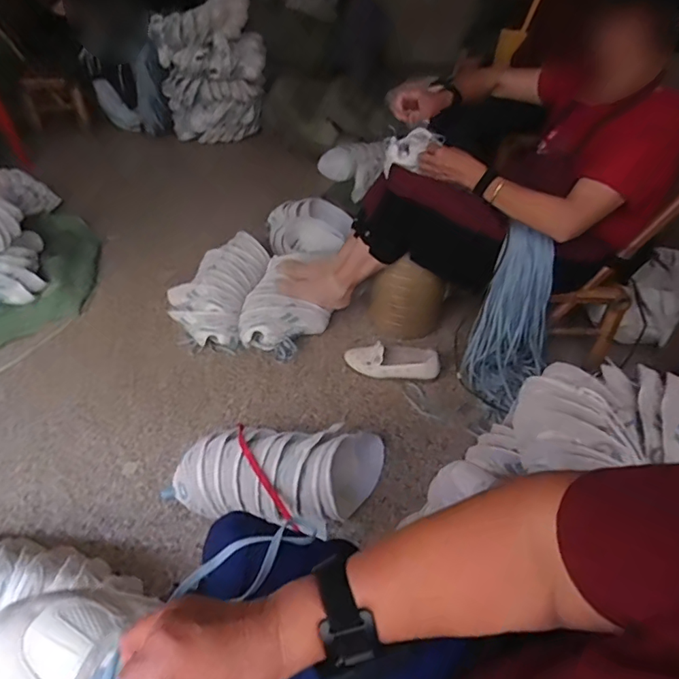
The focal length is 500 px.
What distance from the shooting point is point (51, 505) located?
38.10 inches

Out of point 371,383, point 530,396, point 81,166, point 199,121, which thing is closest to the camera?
point 530,396

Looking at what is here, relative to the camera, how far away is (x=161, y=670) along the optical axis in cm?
30.5

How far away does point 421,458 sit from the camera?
1.07m

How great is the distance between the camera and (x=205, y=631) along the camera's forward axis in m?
0.31

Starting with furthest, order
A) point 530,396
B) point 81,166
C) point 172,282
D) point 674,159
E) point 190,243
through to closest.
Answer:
1. point 81,166
2. point 190,243
3. point 172,282
4. point 674,159
5. point 530,396

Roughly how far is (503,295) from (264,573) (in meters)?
0.88

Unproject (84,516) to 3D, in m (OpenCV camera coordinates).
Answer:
(-0.489, 0.339, 0.953)

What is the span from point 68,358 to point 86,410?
0.669ft

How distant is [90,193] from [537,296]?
5.582 ft

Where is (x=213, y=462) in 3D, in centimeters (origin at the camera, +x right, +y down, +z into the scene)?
(-23.0, 22.5, 90.9)

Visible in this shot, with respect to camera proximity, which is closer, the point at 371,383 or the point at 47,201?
the point at 371,383

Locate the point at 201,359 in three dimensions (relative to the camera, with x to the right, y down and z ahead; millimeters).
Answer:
(-361, 53, 1301)

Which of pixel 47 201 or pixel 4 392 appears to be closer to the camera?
pixel 4 392

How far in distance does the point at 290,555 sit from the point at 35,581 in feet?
1.55

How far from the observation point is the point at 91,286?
1.50m

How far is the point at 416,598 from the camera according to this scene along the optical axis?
320 mm

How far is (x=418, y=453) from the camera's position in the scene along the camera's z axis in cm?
108.5

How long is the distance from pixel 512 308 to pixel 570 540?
3.017ft

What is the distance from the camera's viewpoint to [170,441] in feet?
3.61

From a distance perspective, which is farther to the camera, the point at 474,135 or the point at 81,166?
the point at 81,166

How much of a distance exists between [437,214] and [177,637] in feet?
3.19

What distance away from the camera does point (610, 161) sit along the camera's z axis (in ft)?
3.32
